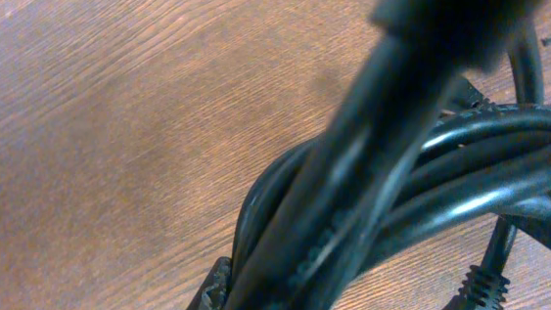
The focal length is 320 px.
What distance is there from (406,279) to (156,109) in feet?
0.625

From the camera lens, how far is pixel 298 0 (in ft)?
0.702

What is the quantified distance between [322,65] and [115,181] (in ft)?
0.526

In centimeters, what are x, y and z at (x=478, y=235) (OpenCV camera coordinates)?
(10.8, 4.3, 17.1)

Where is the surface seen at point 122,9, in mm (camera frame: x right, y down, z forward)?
(-117, -112, 240)

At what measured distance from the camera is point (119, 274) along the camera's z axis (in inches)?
8.07

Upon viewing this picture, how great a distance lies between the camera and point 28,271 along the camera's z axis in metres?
0.218

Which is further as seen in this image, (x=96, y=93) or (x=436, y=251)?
(x=96, y=93)

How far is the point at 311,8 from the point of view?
0.211 meters

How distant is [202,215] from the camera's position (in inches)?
7.92

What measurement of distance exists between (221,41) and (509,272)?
0.712ft

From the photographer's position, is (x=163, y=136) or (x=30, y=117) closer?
(x=163, y=136)

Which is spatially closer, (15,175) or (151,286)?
(151,286)

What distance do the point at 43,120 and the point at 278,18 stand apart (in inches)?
7.63

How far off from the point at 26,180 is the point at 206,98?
0.154 m

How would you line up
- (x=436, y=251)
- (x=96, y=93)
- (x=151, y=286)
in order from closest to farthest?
(x=436, y=251), (x=151, y=286), (x=96, y=93)

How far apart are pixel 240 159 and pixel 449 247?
0.129 m

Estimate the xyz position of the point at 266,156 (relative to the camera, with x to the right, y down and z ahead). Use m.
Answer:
(-0.006, 0.001, 0.200)

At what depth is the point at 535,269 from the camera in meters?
0.163

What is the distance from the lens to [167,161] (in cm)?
21.2

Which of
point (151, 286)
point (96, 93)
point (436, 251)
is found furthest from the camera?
point (96, 93)

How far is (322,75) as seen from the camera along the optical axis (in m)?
0.202

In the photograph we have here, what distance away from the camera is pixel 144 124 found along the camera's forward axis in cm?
22.0
